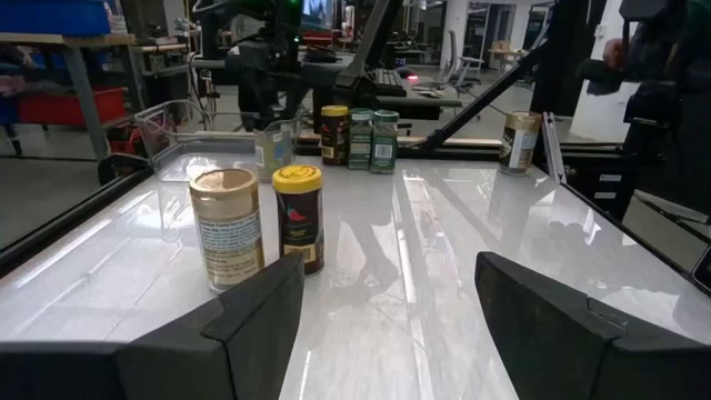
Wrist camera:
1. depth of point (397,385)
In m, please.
0.268
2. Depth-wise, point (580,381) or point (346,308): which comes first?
point (580,381)
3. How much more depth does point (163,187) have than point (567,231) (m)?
0.094
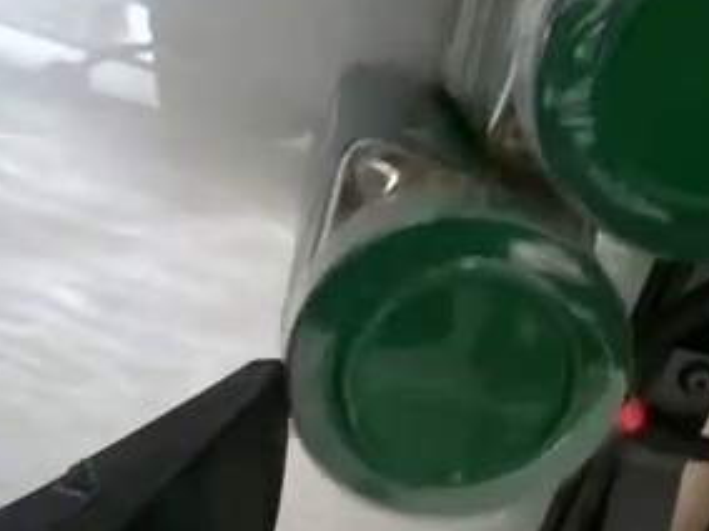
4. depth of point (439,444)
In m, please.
0.107
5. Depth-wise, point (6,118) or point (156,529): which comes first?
point (156,529)
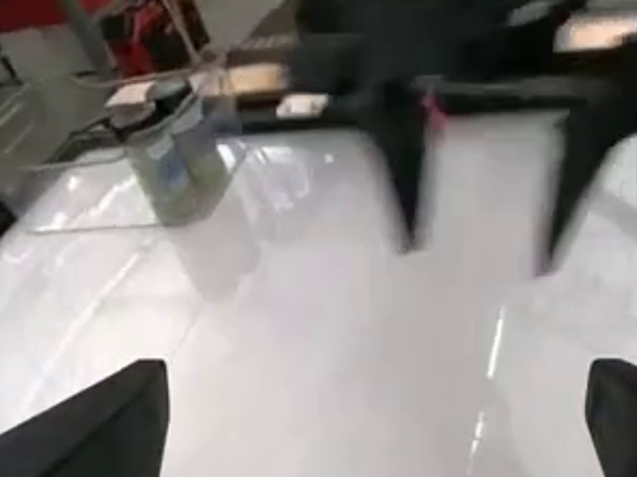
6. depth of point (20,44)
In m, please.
4.091
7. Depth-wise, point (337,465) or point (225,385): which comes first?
point (337,465)
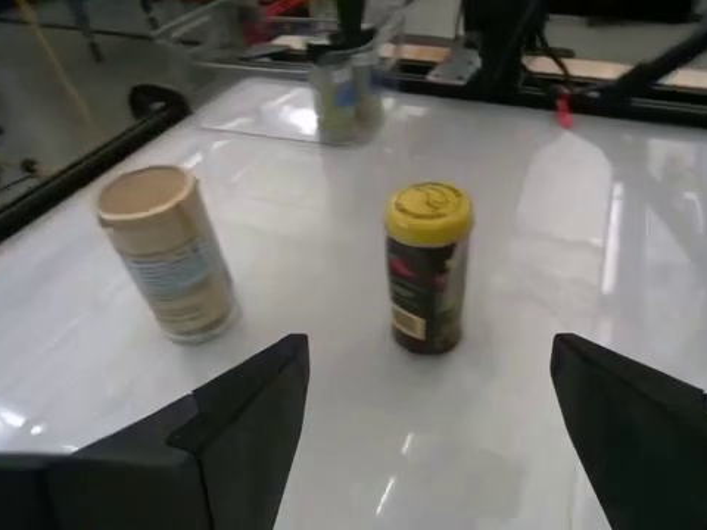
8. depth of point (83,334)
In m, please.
0.359
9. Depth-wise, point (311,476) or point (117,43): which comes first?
point (311,476)
